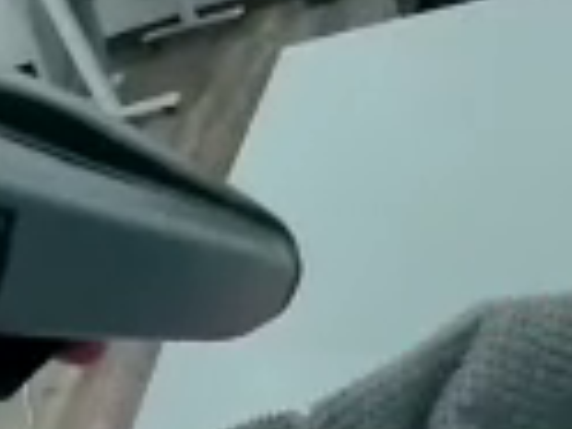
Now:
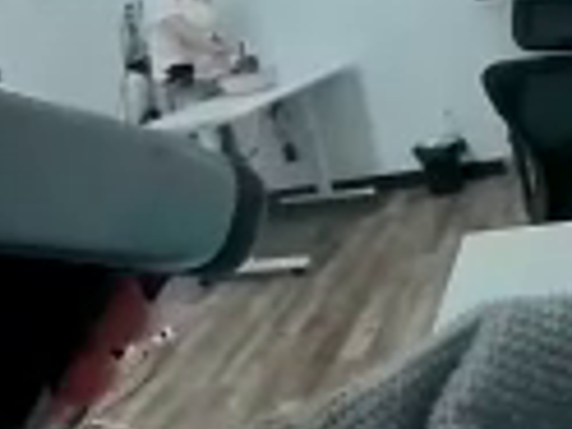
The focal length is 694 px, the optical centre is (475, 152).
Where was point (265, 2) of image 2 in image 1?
out of view
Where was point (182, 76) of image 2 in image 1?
out of view
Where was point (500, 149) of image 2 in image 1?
out of view
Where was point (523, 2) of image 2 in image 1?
out of view
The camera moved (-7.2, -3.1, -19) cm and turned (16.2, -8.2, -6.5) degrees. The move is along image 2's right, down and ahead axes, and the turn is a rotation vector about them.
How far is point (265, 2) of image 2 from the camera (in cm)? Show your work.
Match in image 1: out of view, so can't triangulate
Depth by eye: about 357.8 cm
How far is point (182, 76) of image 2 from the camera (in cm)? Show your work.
Match in image 1: out of view, so can't triangulate
Depth by eye: about 307.7 cm
